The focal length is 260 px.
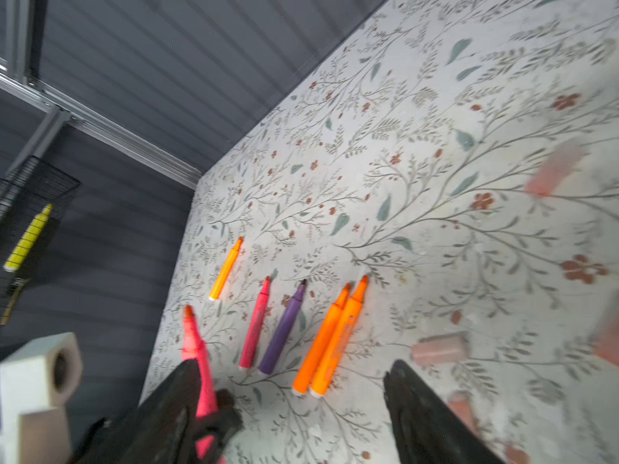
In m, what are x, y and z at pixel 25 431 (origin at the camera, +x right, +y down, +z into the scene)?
(-0.144, 0.095, 0.124)

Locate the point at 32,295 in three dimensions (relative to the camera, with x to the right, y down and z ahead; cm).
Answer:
(-57.9, 12.5, 50.6)

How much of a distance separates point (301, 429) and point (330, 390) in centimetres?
5.1

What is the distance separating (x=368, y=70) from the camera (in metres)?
0.401

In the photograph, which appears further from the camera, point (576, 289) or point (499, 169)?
point (499, 169)

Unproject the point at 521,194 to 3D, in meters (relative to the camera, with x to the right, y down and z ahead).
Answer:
(0.163, -0.027, 0.212)

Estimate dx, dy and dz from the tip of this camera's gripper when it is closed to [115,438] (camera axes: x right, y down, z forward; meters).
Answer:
(-0.039, -0.003, -0.036)

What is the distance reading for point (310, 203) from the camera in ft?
1.274

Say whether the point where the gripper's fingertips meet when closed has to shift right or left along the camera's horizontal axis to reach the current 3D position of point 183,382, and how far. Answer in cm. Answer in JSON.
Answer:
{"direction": "left", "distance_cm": 3.0}

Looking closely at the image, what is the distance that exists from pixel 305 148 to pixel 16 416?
1.372 ft

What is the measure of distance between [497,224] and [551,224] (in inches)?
1.22

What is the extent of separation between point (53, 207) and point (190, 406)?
0.600 metres

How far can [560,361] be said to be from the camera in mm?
169

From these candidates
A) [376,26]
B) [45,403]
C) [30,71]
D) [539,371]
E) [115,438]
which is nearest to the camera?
[115,438]

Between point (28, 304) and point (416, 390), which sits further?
point (28, 304)

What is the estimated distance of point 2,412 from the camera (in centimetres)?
11.8

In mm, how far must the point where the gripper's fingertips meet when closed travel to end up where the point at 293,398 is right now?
231

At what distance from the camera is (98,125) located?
673 mm

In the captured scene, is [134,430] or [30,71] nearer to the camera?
[134,430]

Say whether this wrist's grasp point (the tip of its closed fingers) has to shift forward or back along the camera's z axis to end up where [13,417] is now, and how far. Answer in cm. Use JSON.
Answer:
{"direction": "forward", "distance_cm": 2.5}

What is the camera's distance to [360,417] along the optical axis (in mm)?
236

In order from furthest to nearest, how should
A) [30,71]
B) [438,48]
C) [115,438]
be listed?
[30,71] → [438,48] → [115,438]

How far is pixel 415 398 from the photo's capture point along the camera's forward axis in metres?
0.076

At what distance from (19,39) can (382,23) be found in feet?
2.363

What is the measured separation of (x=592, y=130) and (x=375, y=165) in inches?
6.97

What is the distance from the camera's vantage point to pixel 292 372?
0.304 m

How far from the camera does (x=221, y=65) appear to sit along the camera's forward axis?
0.564m
